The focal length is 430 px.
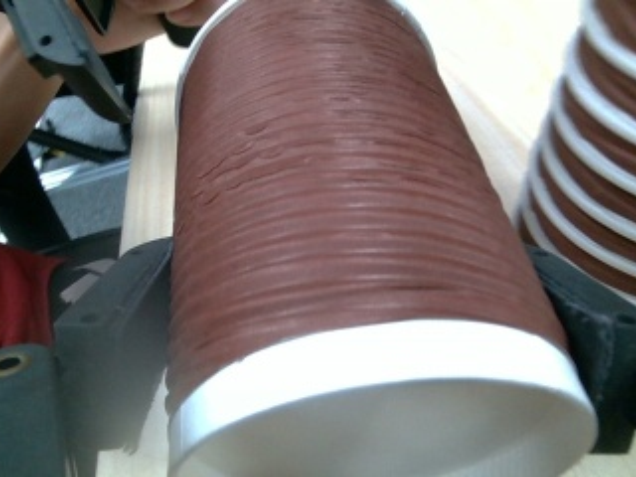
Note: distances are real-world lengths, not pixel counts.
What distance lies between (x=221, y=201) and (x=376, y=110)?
3.0 cm

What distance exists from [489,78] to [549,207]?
151 mm

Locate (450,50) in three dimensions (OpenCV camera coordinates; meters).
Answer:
(0.088, -0.125, 0.292)

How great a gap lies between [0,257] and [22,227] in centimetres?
11.9

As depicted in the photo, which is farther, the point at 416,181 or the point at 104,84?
the point at 104,84

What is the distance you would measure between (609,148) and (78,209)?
120.1cm

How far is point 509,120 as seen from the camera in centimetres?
24.3

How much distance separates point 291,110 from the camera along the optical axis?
72 millimetres

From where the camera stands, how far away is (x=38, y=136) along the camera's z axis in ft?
3.537

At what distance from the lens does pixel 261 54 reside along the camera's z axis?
0.084 m

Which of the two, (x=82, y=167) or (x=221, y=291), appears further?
(x=82, y=167)

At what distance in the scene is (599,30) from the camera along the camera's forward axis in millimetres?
109

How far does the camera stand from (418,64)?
9.1 cm

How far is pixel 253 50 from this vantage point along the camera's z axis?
0.085 m

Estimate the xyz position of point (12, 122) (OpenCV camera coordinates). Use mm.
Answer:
(-188, -72, 254)

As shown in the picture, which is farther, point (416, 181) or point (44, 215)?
point (44, 215)

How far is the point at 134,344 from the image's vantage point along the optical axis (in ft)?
0.206

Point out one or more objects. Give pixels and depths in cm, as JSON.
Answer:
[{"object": "cup", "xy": [320, 199], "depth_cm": 5.9}]
